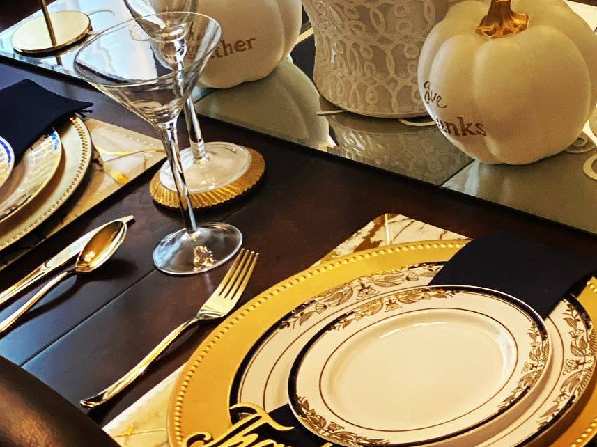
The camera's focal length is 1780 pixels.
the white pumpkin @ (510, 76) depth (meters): 1.40
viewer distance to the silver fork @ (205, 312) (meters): 1.35
